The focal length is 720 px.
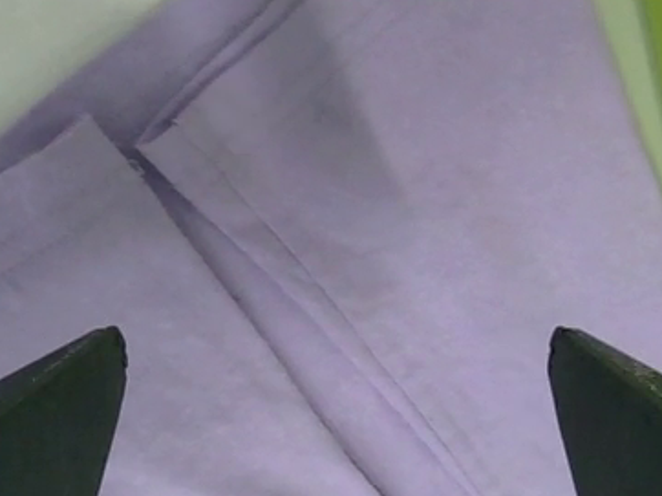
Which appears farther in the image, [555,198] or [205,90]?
[555,198]

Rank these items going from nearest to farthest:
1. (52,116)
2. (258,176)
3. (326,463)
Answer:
1. (52,116)
2. (258,176)
3. (326,463)

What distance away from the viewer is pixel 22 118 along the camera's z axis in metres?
0.163

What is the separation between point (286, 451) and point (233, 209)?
7.4 centimetres

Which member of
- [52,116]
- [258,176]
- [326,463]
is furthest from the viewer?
[326,463]

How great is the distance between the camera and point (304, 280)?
7.87 inches

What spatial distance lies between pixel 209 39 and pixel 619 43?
12.9cm

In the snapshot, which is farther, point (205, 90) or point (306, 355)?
point (306, 355)

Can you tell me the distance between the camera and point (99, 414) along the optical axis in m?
0.135

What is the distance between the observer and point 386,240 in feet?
0.677

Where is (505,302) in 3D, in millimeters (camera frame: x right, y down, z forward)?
(56, 18, 228)

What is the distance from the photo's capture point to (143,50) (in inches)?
6.67

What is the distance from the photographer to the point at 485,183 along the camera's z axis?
215 millimetres

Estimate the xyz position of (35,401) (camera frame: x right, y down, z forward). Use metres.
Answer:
(-0.044, 0.023, 0.108)

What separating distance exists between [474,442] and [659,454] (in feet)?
0.474

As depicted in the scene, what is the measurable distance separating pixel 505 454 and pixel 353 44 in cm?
14.6

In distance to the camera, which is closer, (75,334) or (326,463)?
(75,334)

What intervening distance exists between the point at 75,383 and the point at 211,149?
0.249 feet

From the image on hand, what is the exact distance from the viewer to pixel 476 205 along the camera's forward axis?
0.706ft

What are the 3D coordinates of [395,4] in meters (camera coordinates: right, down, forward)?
(0.017, -0.064, 0.190)

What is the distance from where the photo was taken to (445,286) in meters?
0.218

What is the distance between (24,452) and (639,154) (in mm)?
205

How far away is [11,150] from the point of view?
164 mm
